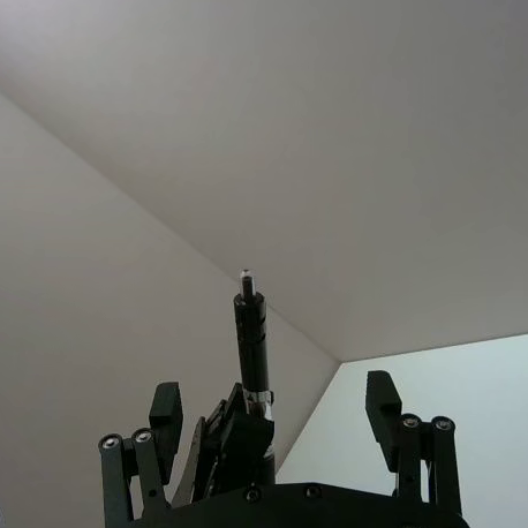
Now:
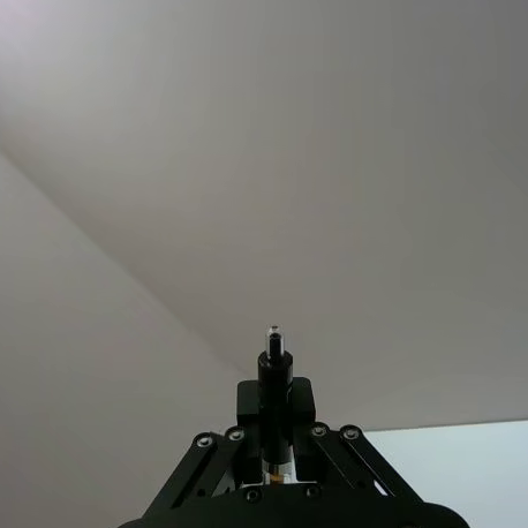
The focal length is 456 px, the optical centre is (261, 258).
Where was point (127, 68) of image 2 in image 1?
[129, 5]
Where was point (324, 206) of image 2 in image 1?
[341, 130]
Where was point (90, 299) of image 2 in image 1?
[122, 248]
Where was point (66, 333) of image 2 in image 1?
[103, 282]
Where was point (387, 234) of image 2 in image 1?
[408, 152]
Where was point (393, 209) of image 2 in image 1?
[412, 124]
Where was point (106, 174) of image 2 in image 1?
[122, 121]
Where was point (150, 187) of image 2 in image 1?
[167, 129]
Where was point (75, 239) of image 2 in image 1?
[101, 191]
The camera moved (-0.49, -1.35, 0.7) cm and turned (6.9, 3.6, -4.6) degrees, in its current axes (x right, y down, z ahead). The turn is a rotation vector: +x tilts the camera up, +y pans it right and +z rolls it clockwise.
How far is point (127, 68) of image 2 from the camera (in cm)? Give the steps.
Match in image 1: (129, 5)
Lens distortion: small
Without the rotation = (129, 5) rotated by (-6.9, -3.6, 4.6) degrees = (124, 59)
Disparity in y = 59 - 68 = -9 px, too small to triangulate
Depth by eye ≈ 46.8 cm
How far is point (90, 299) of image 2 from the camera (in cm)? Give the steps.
Match in image 1: (122, 248)
Lens distortion: small
Without the rotation = (122, 248) rotated by (-6.9, -3.6, 4.6) degrees = (89, 291)
Disparity in y = 291 - 299 = -8 px, too small to triangulate
Depth by eye ≈ 76.9 cm
